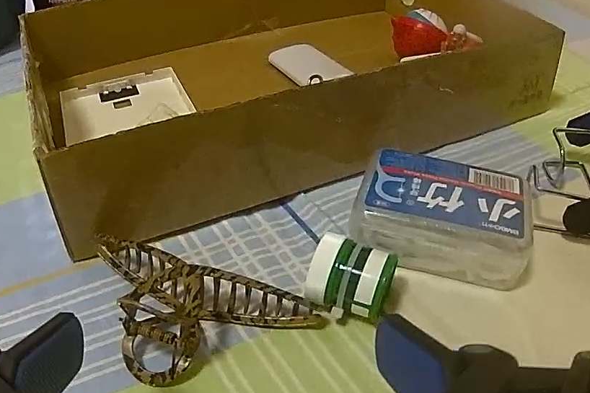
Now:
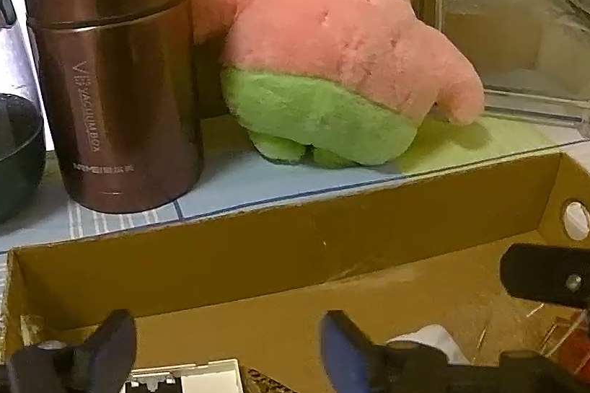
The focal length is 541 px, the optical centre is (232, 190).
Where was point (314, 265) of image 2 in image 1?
[217, 24]
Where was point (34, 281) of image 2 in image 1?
[36, 39]
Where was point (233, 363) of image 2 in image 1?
[169, 71]
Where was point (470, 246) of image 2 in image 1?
[331, 18]
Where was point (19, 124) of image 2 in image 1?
out of view
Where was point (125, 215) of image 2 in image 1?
hidden
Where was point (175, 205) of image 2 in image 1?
hidden
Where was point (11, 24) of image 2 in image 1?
out of view
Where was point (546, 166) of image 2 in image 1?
out of view
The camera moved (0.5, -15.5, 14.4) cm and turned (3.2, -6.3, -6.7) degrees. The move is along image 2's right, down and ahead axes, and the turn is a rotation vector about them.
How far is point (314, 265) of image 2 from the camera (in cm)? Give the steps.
Match in image 1: (217, 24)
Lens distortion: too large to triangulate
Estimated depth ≈ 29.8 cm
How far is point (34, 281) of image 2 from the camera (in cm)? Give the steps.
Match in image 1: (36, 39)
Lens distortion: too large to triangulate
Estimated depth ≈ 25.9 cm
